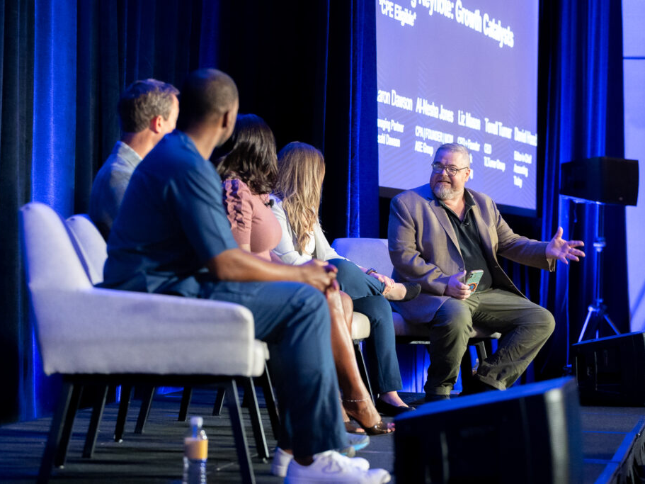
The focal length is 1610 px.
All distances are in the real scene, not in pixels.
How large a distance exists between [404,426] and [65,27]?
4.26 metres

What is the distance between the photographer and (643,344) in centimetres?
732

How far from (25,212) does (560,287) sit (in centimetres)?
923

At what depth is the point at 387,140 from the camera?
943cm

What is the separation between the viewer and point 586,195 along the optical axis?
10.8 metres

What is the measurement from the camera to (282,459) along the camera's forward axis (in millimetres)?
4192

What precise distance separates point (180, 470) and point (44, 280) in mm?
815

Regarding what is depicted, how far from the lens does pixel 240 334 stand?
3.49m

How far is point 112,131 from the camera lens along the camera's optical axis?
7.19m

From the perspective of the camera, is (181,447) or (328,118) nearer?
(181,447)

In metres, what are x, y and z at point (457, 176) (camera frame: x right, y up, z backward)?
(0.64, 0.31, -7.63)

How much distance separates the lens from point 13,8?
19.9ft

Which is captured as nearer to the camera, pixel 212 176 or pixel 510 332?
pixel 212 176

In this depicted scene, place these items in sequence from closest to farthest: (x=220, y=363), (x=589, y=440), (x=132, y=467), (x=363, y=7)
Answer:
(x=220, y=363)
(x=132, y=467)
(x=589, y=440)
(x=363, y=7)

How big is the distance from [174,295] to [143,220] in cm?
19

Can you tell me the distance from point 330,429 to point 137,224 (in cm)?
64

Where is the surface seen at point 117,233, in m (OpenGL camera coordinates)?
(-0.48, 0.02, -3.75)

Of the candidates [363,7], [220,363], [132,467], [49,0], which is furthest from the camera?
[363,7]

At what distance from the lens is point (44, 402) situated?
6.56 m

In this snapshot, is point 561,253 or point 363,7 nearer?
point 561,253

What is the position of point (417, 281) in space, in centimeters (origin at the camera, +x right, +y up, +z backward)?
(43, -18, -730)

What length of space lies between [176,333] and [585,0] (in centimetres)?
1021

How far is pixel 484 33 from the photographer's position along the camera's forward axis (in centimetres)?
1141
